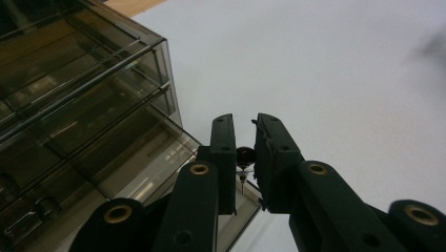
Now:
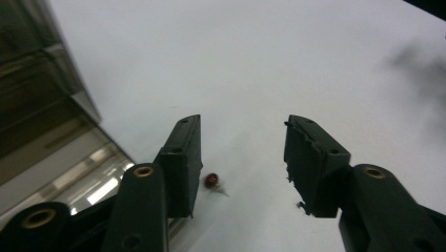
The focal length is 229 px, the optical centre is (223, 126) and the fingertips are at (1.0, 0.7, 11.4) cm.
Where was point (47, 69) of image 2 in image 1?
[160, 100]
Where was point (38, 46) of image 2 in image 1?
[158, 85]
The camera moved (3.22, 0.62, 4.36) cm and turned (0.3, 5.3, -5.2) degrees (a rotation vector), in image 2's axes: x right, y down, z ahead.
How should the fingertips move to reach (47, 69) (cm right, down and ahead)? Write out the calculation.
Match in image 1: (160, 100)
Lens distortion: small
With the camera's turn undone = (160, 100) rotated by (-0.3, -5.3, 5.2) degrees = (139, 94)
Disparity in x = 139 - 47 = 92 px
Pixels from centre = 139 - 223 = -84 px
Depth = (focal length · move right - pixels from centre · move ahead) / disparity = (229 · 3.22 - (-84) · 4.36) / 92 = (737.38 - (-366.24)) / 92 = 1103.62 / 92 = 12.0 cm
Right of the camera = (x - centre x) · depth / focal length = (47 - 223) · 12.0 / 229 = -9.2 cm
Down from the camera = (y - centre y) · depth / focal length = (69 - 126) · 12.0 / 229 = -3.0 cm
Offset = (right, down, depth) - fingertips = (-9.2, -3.0, 12.0) - (1.0, 0.7, 11.4) = (-10.2, -3.7, 0.6) cm
Between the fingers? no
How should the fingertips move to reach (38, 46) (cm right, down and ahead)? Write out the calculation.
Match in image 1: (158, 85)
Lens distortion: small
With the camera's turn undone = (158, 85) rotated by (-0.3, -5.3, 5.2) degrees = (139, 78)
Disparity in x = 139 - 38 = 101 px
Pixels from centre = 139 - 223 = -84 px
Depth = (focal length · move right - pixels from centre · move ahead) / disparity = (229 · 3.22 - (-84) · 4.36) / 101 = (737.38 - (-366.24)) / 101 = 1103.62 / 101 = 10.9 cm
Right of the camera = (x - centre x) · depth / focal length = (38 - 223) · 10.9 / 229 = -8.8 cm
Down from the camera = (y - centre y) · depth / focal length = (46 - 126) · 10.9 / 229 = -3.8 cm
Offset = (right, down, depth) - fingertips = (-8.8, -3.8, 10.9) - (1.0, 0.7, 11.4) = (-9.8, -4.5, -0.5) cm
Between the fingers? no
